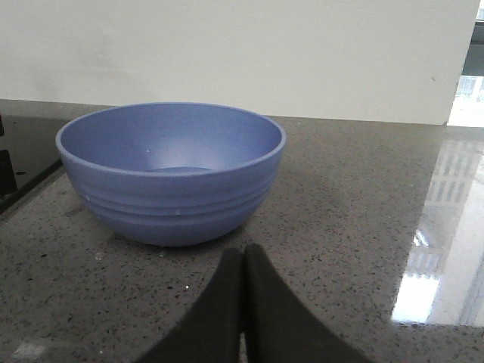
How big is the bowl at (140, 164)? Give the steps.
True span ≈ 12.2 cm
Edge pixels: (67, 174), (275, 174)
Span in the image = 275 − 67 = 208 px
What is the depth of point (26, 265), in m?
0.230
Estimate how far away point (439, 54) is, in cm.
52.0
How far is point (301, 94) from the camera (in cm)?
56.0
